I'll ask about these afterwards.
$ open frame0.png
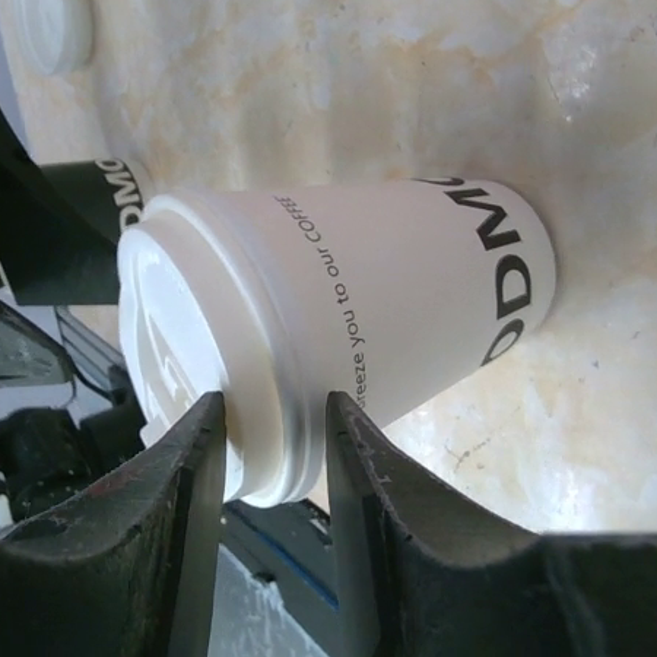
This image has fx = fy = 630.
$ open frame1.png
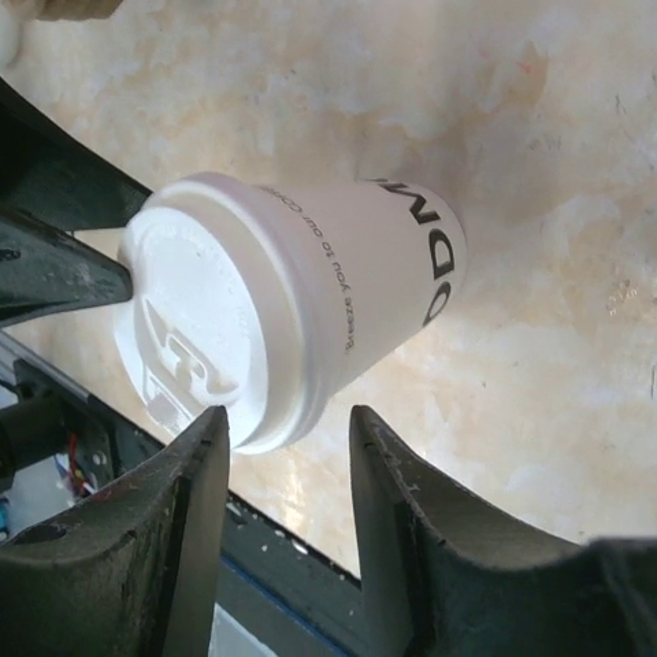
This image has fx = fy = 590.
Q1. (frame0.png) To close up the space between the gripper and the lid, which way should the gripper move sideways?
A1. Left.

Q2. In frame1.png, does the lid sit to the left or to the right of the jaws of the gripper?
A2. Left.

